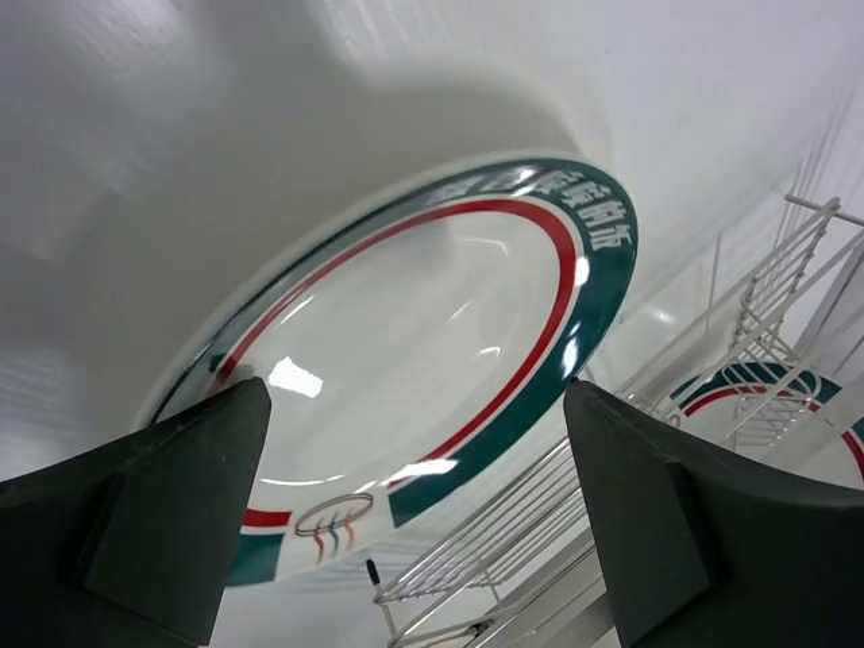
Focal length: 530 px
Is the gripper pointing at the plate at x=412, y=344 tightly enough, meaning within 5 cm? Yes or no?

yes

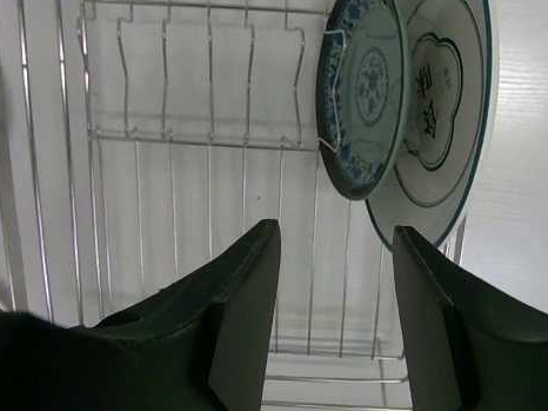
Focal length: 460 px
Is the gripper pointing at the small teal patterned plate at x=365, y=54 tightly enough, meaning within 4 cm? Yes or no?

no

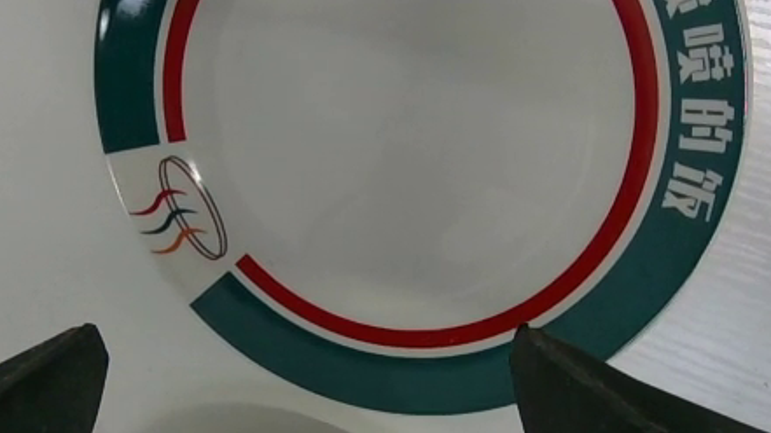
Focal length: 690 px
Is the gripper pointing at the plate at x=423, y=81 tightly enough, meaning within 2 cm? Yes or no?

no

